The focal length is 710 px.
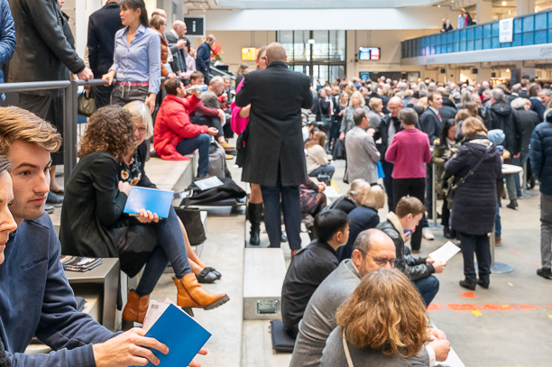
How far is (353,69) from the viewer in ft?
145

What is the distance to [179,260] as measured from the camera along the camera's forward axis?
454cm

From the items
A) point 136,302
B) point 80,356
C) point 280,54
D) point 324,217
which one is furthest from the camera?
point 280,54

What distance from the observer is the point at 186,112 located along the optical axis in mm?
9519

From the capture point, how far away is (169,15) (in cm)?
2865

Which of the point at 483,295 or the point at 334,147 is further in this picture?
the point at 334,147

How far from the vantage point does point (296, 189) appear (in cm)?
692

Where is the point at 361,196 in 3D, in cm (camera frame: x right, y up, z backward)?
(87, -13, -723)

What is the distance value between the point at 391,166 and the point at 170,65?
3667 mm

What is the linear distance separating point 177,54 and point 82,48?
9.31 feet

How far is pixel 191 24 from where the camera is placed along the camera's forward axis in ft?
99.5

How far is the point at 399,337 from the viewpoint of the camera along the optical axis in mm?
3074

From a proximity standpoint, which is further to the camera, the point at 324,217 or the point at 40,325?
the point at 324,217

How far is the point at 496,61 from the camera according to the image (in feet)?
96.0

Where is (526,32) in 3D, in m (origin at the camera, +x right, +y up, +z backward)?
(8.84, 5.32, -24.88)

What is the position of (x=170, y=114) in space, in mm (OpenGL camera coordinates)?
(-1347, 891, -9044)

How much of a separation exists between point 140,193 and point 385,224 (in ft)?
9.15

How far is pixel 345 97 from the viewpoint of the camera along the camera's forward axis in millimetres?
16625

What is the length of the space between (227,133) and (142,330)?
567 inches

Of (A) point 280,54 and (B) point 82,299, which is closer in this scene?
(B) point 82,299

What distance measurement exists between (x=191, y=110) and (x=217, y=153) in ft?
2.56

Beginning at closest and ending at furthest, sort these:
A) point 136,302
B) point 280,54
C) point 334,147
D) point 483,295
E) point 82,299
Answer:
point 82,299 → point 136,302 → point 280,54 → point 483,295 → point 334,147

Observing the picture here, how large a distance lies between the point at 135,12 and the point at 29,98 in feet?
5.79
